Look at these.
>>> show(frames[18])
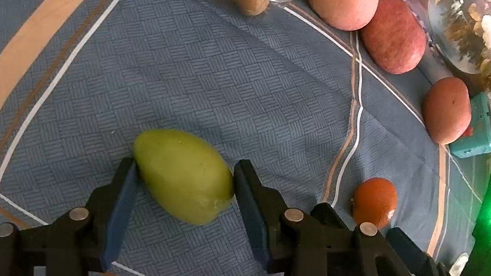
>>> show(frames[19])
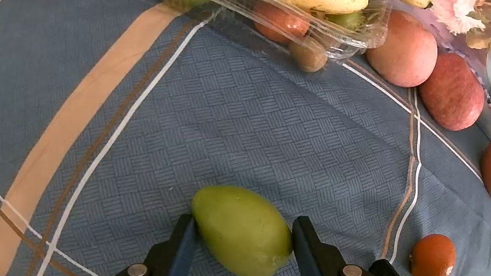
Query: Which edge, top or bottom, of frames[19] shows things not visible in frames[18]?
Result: Top.
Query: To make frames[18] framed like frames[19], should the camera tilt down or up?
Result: Up.
